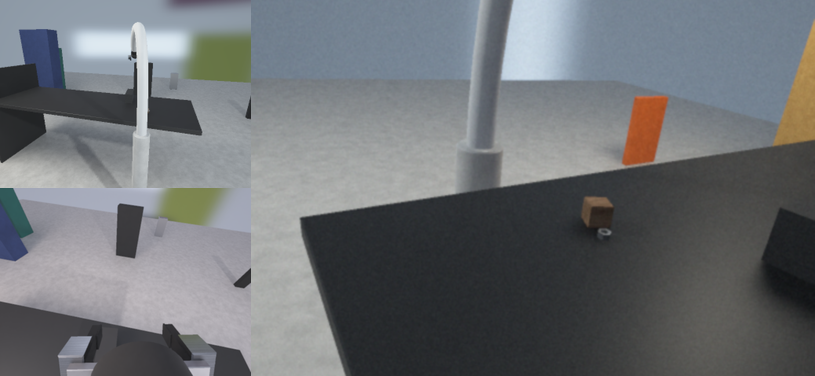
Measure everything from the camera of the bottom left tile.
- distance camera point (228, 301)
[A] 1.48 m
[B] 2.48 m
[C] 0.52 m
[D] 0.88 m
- [A] 1.48 m
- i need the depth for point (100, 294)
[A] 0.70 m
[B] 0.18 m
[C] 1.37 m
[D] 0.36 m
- [C] 1.37 m
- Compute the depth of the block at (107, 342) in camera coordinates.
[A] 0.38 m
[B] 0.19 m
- [A] 0.38 m
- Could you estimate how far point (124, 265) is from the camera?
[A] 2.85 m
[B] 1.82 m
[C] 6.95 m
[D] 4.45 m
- [B] 1.82 m
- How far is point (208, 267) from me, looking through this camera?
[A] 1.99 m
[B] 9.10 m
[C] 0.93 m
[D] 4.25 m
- [A] 1.99 m
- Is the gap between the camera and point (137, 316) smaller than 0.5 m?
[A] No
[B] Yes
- [A] No
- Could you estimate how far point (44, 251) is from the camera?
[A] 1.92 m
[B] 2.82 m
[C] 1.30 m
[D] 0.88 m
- [A] 1.92 m
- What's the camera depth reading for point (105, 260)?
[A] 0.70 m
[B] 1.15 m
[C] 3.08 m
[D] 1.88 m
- [D] 1.88 m
